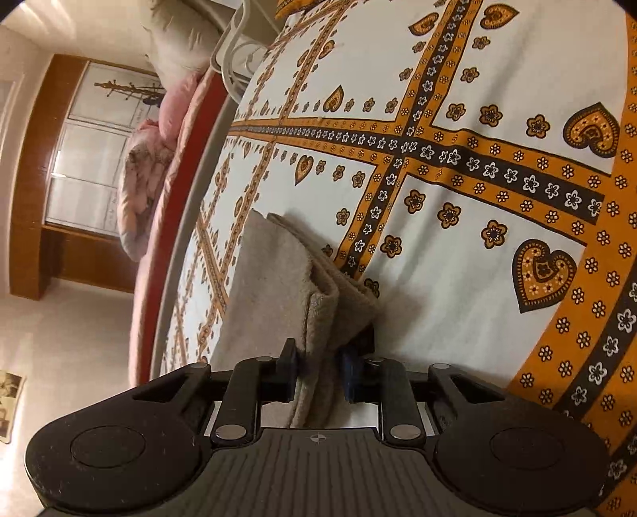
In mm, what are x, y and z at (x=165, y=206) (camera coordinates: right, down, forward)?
(-571, -261, 968)

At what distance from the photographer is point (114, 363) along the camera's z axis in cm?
268.5

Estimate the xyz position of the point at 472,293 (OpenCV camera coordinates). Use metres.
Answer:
(0.059, 0.006, 0.103)

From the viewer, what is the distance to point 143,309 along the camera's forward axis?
3.611 feet

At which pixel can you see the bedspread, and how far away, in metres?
(477, 238), 0.104 metres

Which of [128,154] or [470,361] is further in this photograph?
[128,154]

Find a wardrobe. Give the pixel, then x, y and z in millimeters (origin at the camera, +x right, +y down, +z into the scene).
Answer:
(87, 158), at (-2734, -1391, 2492)

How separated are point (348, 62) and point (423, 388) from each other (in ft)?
0.812

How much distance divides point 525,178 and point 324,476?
0.381 ft

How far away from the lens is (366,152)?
16.7 cm

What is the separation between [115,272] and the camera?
3548 mm

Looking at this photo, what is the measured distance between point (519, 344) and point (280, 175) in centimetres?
23.3

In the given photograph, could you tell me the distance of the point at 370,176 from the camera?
16.1 cm

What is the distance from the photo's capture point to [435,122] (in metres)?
0.127

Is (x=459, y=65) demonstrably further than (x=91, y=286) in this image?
No

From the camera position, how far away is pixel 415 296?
124mm

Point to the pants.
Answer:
[270,278]

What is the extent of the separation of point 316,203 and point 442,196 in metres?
0.099

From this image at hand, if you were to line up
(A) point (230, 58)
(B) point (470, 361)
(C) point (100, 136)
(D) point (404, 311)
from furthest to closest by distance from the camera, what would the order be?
(C) point (100, 136)
(A) point (230, 58)
(D) point (404, 311)
(B) point (470, 361)

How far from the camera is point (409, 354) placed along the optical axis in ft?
0.397
